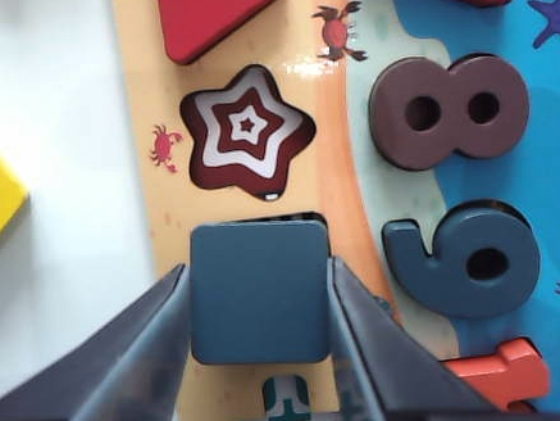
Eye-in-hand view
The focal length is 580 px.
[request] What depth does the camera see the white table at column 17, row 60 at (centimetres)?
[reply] Depth: 14.4 cm.
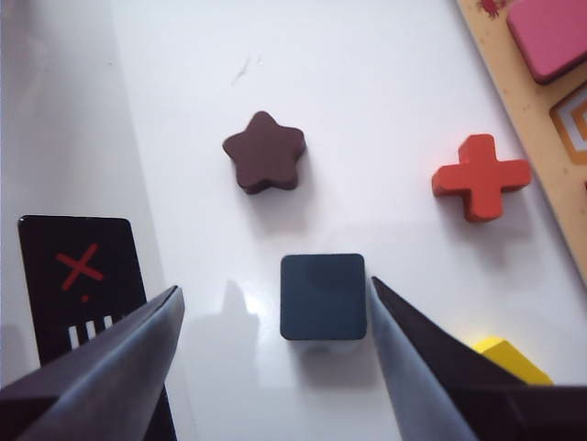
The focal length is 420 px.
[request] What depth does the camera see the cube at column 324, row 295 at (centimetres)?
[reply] Depth: 15.5 cm.
